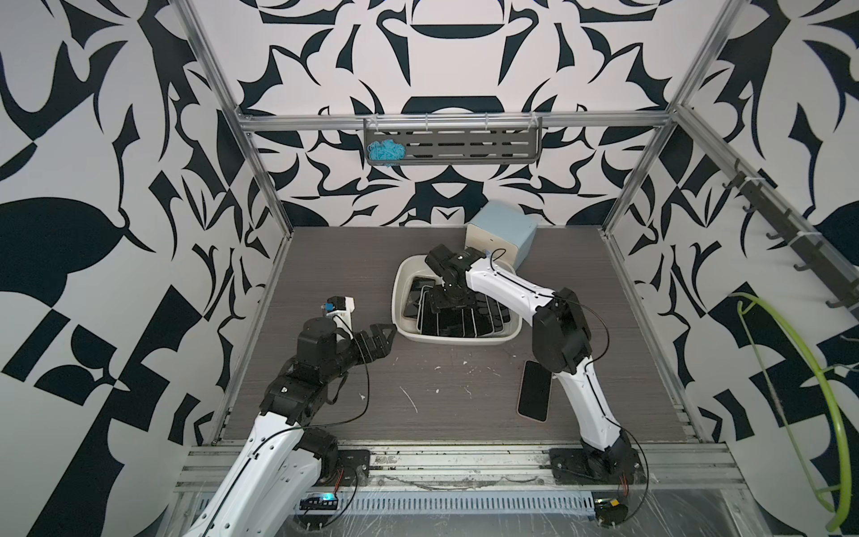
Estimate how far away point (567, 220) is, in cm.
125.1
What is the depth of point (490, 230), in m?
1.010
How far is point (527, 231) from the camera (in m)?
1.003
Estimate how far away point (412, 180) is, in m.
1.124
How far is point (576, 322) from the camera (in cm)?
59.0
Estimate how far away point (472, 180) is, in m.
1.127
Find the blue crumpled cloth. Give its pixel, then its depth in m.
(387, 152), 0.922 m
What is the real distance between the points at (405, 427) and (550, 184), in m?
0.864
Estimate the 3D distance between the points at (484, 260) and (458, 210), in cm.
53.6
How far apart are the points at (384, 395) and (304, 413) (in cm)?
36.6
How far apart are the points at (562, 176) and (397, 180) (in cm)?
54.4
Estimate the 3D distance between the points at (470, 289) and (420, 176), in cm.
53.1
